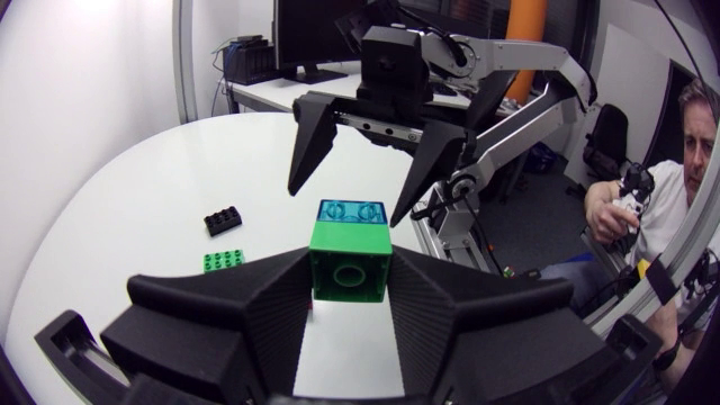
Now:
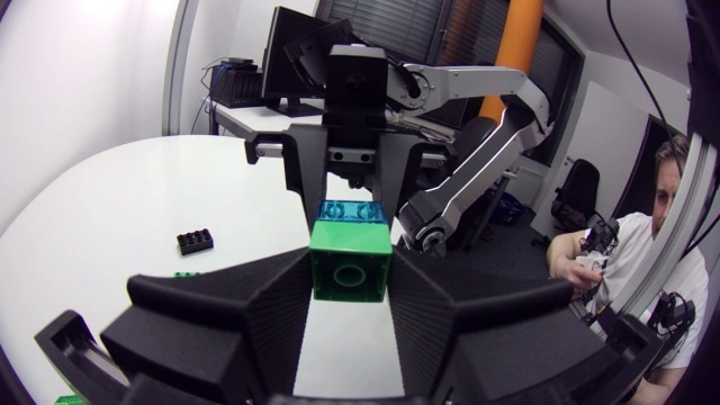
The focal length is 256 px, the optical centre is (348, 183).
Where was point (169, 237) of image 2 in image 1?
[196, 220]
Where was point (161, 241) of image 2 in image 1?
[186, 223]
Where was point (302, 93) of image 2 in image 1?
[318, 59]
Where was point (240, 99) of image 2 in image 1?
[255, 75]
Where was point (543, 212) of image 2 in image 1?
[576, 159]
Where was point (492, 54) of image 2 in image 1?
[506, 1]
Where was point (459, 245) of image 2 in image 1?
[495, 196]
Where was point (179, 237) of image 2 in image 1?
[206, 219]
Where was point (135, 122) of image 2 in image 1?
[152, 117]
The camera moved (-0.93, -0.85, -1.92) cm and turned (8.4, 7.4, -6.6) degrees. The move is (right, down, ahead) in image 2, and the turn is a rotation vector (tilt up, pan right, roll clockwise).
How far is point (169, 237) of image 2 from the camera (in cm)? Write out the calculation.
Same point in image 1: (196, 220)
Lens distortion: too large to triangulate
Depth ~ 37.7 cm
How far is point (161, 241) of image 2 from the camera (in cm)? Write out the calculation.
Same point in image 1: (186, 223)
Lens distortion: too large to triangulate
Depth ~ 36.2 cm
